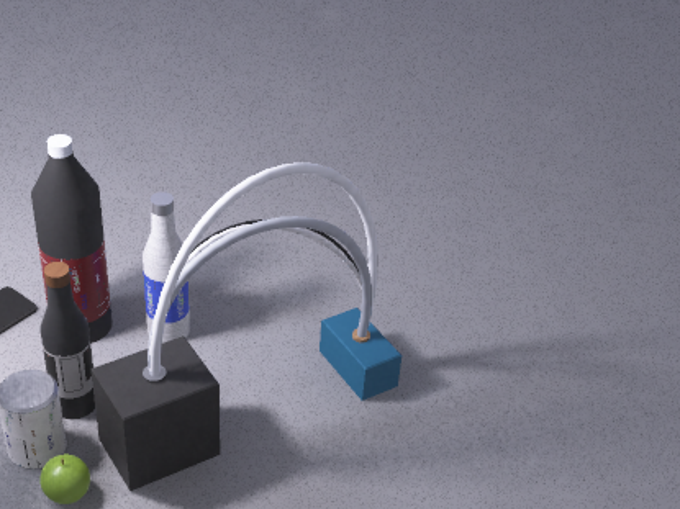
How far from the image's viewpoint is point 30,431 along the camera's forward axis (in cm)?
131.2

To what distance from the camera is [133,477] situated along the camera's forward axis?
132.8 centimetres

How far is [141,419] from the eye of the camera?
1277 millimetres

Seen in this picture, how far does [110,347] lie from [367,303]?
1.234 feet

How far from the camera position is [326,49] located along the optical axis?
2.242 meters

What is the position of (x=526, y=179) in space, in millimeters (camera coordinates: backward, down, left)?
(-1927, -127, -317)

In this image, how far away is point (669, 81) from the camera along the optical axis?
2218mm

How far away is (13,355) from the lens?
4.964ft

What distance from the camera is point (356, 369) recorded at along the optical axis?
1.474 metres

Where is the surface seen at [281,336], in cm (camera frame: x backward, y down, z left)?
(-158.0, 11.7, 8.4)

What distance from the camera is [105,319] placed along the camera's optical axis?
154.2 centimetres

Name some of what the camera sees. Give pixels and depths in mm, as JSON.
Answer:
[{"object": "bottle", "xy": [68, 344], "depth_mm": 1346}, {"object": "can", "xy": [31, 418], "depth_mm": 1299}]
